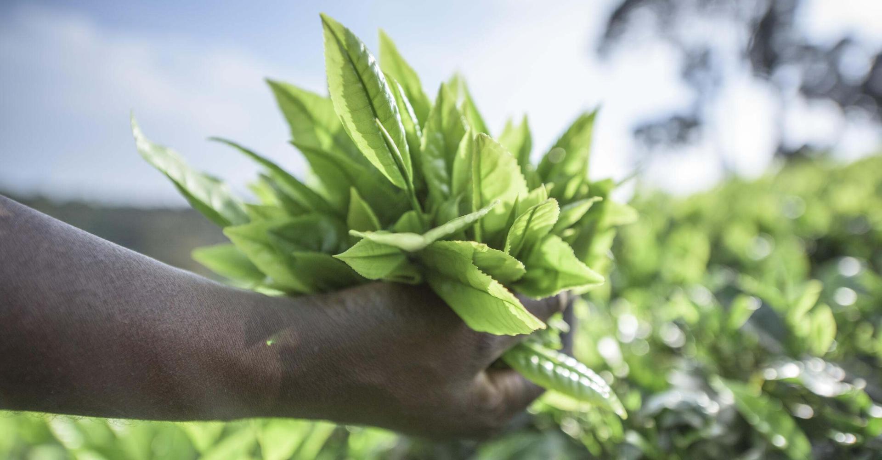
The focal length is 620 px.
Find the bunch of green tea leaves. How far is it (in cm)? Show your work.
Pixel: (415, 207)
Opposite edges: (132, 122), (605, 263)
Apparent size = √((605 − 132)² + (263 − 122)²) = 494 px
True size ≈ 20.8 cm
Distance = focal length × true size / apparent size = 620 × 20.8 / 494 = 26.1 cm
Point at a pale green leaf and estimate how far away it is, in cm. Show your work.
Pixel: (365, 100)
Opposite edges: (323, 14), (402, 187)
Apparent size = √((402 − 323)² + (187 − 14)²) = 190 px
True size ≈ 6.5 cm
Distance = focal length × true size / apparent size = 620 × 6.5 / 190 = 21.2 cm
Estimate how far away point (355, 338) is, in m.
0.255
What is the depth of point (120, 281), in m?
0.220
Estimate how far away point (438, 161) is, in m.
0.261
